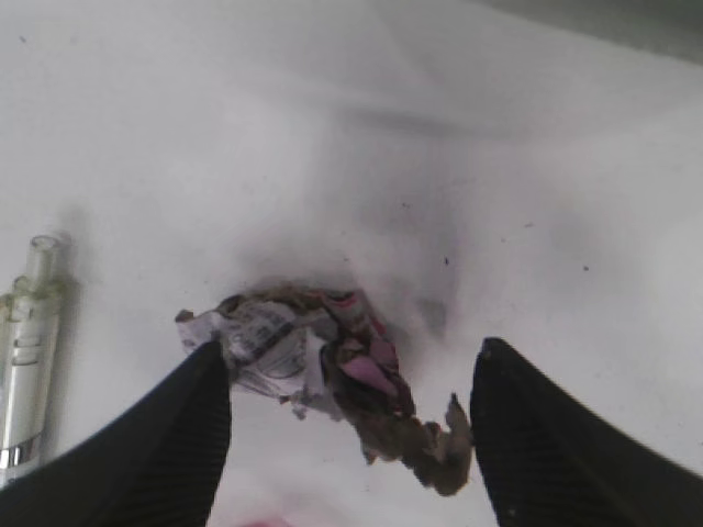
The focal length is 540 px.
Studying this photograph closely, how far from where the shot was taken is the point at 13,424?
134mm

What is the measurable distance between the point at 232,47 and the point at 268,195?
3.3cm

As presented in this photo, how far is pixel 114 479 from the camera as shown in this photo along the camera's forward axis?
0.070m

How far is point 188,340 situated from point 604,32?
0.111m

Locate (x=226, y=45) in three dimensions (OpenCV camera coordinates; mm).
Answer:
(-27, -42, 114)

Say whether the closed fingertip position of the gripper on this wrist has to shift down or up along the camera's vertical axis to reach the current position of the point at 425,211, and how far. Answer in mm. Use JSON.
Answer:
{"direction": "up", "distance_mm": 33}

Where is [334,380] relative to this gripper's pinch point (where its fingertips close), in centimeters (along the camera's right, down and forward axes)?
(-0.3, 0.4, -0.7)

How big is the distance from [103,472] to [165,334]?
6.7 cm

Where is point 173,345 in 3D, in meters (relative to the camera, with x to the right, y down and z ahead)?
(-0.046, 0.026, 0.138)

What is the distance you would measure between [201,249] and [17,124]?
0.047 metres

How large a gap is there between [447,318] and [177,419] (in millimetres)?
73

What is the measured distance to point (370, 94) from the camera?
118mm

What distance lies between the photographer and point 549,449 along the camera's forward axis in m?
0.080

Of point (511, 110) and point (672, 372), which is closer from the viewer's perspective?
point (511, 110)

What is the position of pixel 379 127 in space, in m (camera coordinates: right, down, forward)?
(0.006, -0.026, 0.121)

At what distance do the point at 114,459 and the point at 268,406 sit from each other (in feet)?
0.236

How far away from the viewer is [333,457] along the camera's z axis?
0.150 m

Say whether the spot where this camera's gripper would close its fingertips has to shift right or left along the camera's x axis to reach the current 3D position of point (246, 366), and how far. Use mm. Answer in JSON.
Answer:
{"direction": "left", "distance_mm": 24}

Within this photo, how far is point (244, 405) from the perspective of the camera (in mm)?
144

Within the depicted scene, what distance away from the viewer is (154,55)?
11.5cm

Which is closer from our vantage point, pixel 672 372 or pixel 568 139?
pixel 568 139

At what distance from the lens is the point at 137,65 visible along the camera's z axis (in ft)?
0.379

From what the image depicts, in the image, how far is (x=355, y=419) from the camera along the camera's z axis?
0.112m

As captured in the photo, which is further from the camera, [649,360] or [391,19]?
[649,360]

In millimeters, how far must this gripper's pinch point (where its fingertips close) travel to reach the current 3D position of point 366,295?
18
